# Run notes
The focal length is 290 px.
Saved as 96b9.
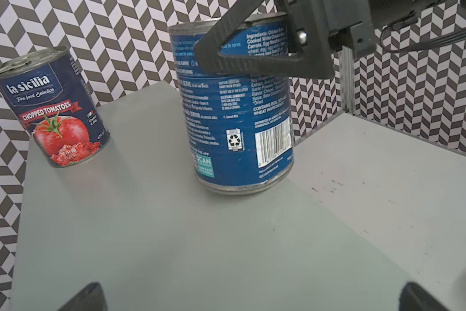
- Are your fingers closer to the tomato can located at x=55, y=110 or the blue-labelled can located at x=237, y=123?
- the blue-labelled can
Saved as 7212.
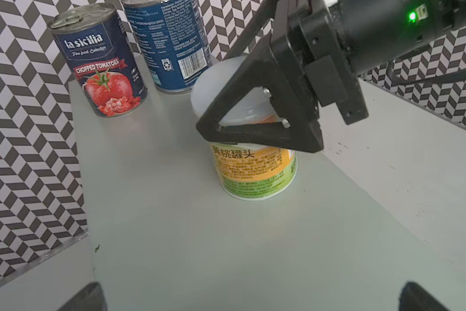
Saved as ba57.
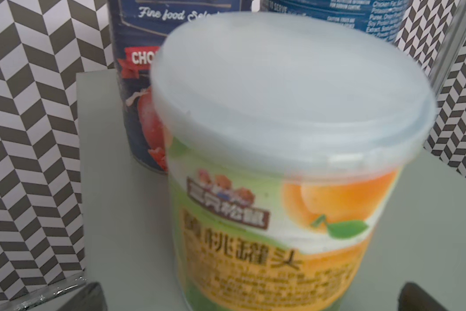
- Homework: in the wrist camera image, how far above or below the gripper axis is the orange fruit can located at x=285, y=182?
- up by 5.2 centimetres
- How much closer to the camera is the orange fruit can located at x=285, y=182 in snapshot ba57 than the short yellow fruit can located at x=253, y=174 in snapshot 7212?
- 17.2 centimetres
